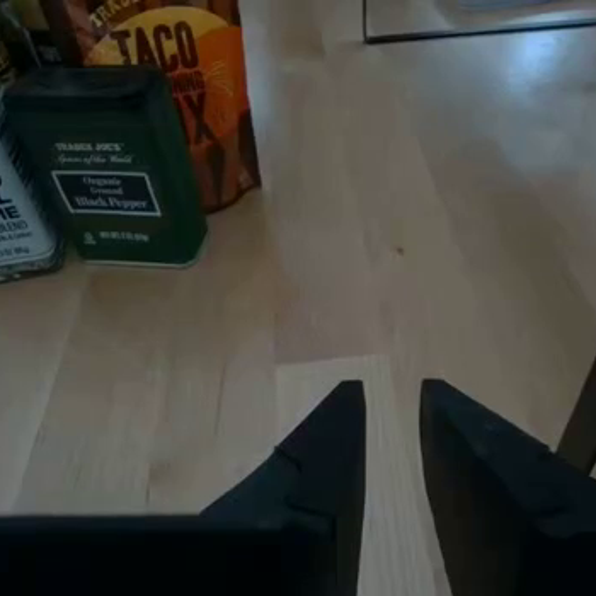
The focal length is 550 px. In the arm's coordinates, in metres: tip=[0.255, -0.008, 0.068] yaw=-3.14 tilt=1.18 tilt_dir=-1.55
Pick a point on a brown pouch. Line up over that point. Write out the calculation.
Brown pouch: at (174, 34)
Spot straight below the gripper: (387, 564)
Offset right in the picture ≈ -0.084 m
Offset up in the picture ≈ 0.189 m
Picture right, in the arm's axes = (cos(yaw), sin(yaw)) = (cos(-3.14), sin(-3.14)) = (-1.000, -0.002)
Picture up, in the arm's axes = (-sin(yaw), cos(yaw)) = (0.002, -1.000)
Move = offset right · picture right + offset up · picture up = -0.084 · (-1.000, -0.002) + 0.189 · (0.002, -1.000) = (0.084, -0.189) m
Goal = tip + move = (0.255, -0.008) + (0.084, -0.189) = (0.339, -0.197) m
Length of the move = √(0.084² + (-0.189)²) = 0.207 m
Lined up before moving (within 0.02 m)? 0.207 ≥ 0.02, so no
